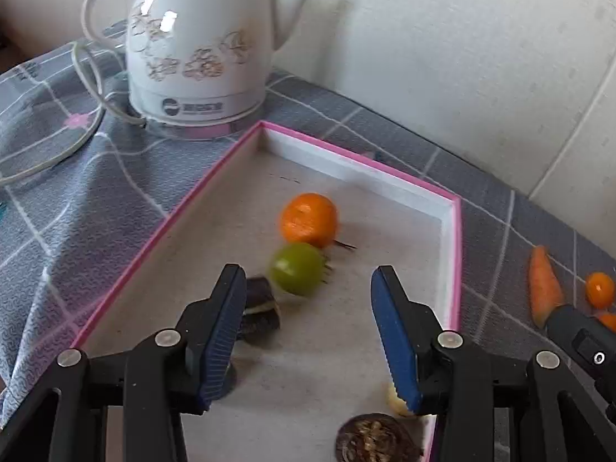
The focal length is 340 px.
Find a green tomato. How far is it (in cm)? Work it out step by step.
Position in the image: (298, 266)
Endpoints: (273, 255), (321, 279)
Size in pixels = √((321 − 273)² + (279 − 255)²) = 54 px
True size ≈ 3.2 cm
Depth = focal length × true size ÷ size in pixels = 340 × 3.2 ÷ 54 = 20.1 cm
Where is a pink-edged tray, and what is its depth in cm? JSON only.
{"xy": [261, 451], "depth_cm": 13.7}
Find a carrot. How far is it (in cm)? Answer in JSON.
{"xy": [546, 293], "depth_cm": 22.0}
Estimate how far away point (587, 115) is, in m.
0.272
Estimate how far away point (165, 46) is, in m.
0.249
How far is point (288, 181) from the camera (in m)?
0.288
